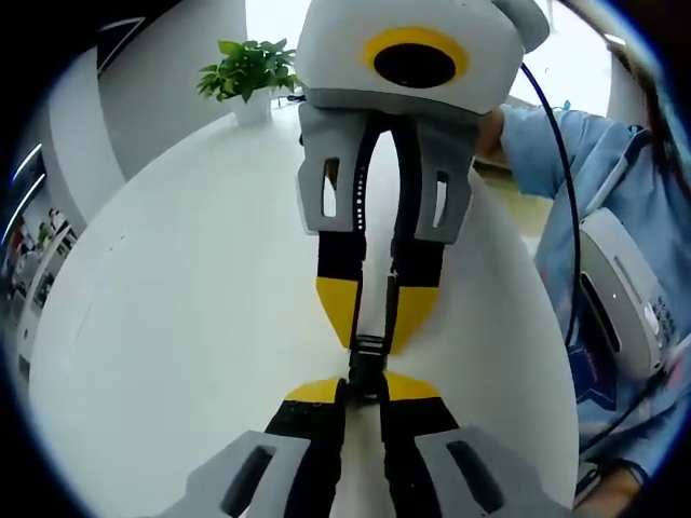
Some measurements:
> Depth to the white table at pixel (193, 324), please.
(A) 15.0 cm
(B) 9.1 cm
A
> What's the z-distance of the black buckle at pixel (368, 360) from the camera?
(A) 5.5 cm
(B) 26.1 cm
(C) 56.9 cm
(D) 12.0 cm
D
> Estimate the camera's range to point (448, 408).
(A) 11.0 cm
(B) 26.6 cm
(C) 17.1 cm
A
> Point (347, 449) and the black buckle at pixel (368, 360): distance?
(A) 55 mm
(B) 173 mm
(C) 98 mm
A
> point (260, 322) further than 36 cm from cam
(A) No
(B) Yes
A
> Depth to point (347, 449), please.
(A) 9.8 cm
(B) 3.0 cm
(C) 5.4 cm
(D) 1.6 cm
A
